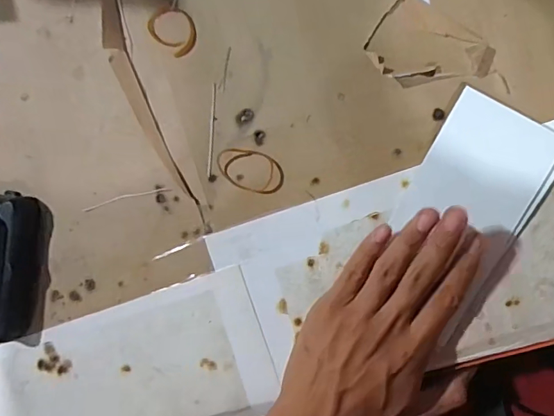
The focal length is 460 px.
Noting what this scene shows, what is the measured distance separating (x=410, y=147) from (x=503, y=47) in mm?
91

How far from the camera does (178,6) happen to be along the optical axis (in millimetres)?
354

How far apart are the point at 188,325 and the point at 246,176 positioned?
11.7 centimetres

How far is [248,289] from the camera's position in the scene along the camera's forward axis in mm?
344

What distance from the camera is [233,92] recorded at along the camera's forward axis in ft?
1.13

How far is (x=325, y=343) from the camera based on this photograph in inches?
11.98

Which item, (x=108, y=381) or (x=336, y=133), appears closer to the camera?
(x=336, y=133)

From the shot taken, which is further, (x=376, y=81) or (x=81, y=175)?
(x=81, y=175)

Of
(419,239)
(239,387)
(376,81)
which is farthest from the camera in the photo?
(239,387)

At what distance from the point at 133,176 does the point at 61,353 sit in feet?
0.48

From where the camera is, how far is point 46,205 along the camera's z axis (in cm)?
38.2

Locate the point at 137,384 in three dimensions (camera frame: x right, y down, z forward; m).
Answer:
(-0.102, 0.132, 0.365)

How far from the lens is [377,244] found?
30.1 cm

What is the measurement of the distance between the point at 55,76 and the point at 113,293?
17.0 cm

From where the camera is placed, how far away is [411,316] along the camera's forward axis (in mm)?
292

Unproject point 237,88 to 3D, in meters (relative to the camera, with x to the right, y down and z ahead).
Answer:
(-0.027, -0.087, 0.344)

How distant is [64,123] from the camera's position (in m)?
0.37

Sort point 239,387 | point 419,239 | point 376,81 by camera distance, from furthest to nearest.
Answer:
point 239,387
point 376,81
point 419,239

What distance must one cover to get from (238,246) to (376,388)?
0.451 ft

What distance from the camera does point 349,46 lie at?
317mm

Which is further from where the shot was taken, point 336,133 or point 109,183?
point 109,183

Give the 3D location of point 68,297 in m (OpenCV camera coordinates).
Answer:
(-0.154, 0.068, 0.376)

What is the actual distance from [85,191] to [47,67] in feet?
0.32
